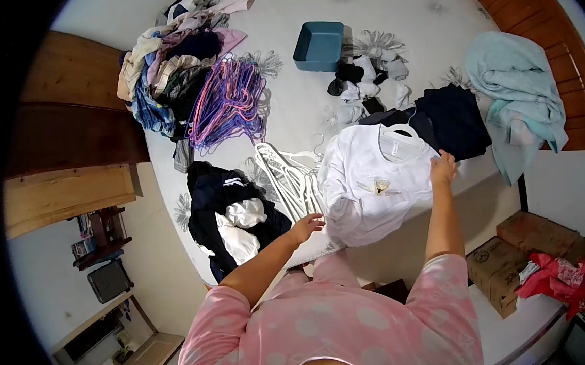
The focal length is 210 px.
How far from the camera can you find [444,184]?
45.0 centimetres

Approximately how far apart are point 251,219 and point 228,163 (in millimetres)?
276

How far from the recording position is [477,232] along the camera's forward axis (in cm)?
101.0

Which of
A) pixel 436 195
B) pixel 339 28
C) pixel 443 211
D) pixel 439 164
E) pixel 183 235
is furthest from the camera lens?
pixel 183 235

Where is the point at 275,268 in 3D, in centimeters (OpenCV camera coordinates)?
(-4.2, 19.4, 44.8)

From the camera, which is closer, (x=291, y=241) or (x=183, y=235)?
(x=291, y=241)

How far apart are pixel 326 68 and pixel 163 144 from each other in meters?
0.889

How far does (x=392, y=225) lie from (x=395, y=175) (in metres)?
0.212

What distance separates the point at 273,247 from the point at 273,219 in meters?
0.388

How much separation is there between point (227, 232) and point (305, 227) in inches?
13.71

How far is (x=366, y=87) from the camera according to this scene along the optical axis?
71.2 cm

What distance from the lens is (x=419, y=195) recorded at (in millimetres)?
688

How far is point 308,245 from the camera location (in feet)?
2.737

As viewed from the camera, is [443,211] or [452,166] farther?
[452,166]

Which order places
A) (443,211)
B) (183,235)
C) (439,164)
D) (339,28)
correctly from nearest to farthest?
(443,211)
(439,164)
(339,28)
(183,235)

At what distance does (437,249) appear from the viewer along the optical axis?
0.342m

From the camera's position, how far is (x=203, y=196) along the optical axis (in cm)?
84.5

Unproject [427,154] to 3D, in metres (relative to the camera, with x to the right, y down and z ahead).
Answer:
(0.460, -0.102, 0.607)

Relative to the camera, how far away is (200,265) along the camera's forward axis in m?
0.995

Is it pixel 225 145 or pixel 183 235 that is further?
pixel 183 235

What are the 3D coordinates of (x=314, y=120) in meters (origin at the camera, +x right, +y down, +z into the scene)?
(0.083, -0.248, 0.812)

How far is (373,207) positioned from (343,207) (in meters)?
0.117

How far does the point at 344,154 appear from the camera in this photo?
0.763 meters
